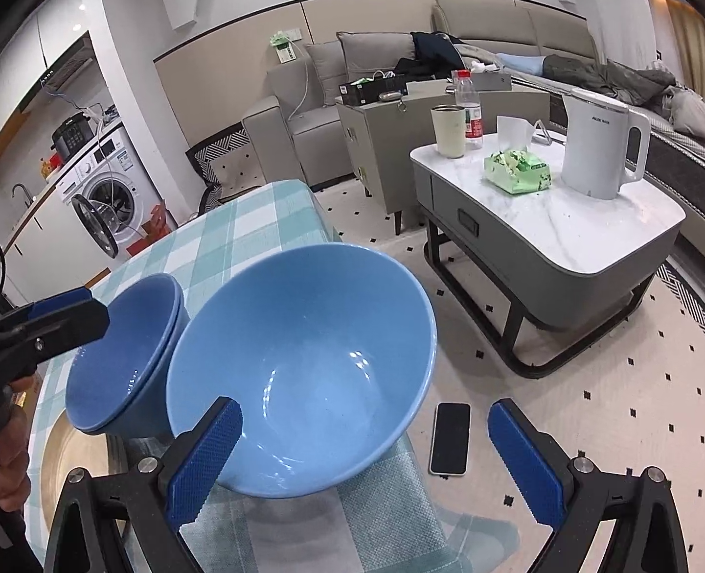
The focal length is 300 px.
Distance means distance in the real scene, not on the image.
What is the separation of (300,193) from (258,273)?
32.0 cm

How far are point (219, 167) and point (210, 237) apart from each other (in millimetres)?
1811

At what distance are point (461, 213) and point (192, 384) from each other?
1.959 feet

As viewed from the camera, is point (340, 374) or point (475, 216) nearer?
point (340, 374)

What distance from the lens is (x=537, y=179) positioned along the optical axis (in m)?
0.503

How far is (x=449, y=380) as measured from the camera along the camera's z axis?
654 mm

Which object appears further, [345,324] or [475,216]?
[475,216]

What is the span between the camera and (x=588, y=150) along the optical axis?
16.82 inches

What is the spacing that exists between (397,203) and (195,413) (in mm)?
918

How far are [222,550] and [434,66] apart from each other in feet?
6.076

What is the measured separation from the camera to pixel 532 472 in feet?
0.209

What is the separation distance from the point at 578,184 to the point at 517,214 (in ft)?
0.705

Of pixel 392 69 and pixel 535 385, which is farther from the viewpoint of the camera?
pixel 392 69

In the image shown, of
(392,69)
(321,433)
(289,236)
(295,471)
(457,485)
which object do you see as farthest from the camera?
(392,69)

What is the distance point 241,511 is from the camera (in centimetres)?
16.7

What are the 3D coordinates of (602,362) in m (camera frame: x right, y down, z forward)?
(0.638, 0.175, 0.552)

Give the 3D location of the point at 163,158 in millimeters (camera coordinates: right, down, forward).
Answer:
(-1069, -752, 1341)

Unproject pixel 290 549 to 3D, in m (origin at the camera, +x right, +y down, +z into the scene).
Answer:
(-0.046, 0.176, 0.142)

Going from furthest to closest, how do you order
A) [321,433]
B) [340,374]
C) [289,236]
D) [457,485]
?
1. [457,485]
2. [289,236]
3. [340,374]
4. [321,433]

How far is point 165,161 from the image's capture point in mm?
1367

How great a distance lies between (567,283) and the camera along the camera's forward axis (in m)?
0.371

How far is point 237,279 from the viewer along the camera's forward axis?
0.709 feet

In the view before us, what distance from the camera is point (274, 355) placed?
0.227 metres
